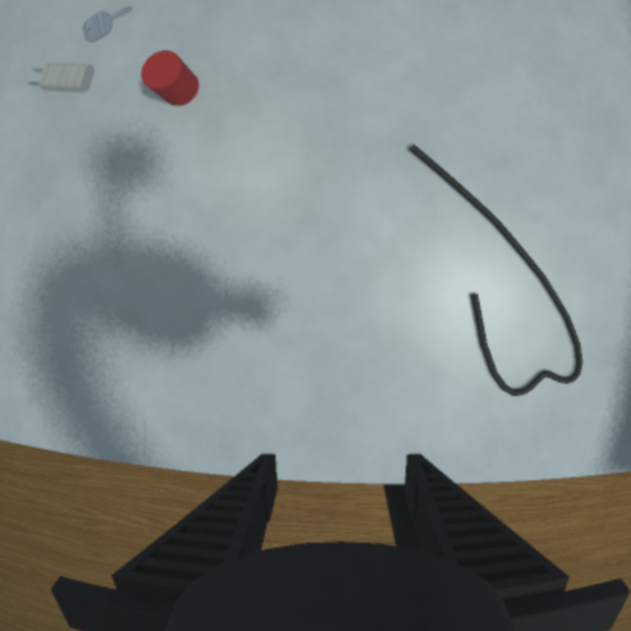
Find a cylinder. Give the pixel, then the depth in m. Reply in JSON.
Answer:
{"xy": [169, 78], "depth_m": 0.253}

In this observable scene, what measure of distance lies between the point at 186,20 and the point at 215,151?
120 millimetres

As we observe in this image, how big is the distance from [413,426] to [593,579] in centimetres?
155.5

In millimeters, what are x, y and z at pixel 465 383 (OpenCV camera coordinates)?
(119, 54, 330)

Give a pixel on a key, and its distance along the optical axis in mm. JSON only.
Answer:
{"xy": [101, 25], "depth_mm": 282}

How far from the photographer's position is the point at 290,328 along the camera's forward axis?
0.327 metres

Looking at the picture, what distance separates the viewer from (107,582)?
1.230m

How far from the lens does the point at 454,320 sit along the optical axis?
1.054 ft

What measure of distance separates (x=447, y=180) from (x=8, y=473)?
1569 mm

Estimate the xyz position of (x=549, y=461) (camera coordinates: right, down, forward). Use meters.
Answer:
(0.212, 0.131, 0.341)

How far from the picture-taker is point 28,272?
32.5cm

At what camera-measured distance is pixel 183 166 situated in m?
0.307

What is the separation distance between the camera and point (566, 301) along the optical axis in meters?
0.315

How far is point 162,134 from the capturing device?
303 millimetres

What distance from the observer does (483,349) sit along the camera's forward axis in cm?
31.9

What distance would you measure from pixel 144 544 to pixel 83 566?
32.7 centimetres

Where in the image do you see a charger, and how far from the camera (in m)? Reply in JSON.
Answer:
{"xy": [64, 76], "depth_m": 0.279}
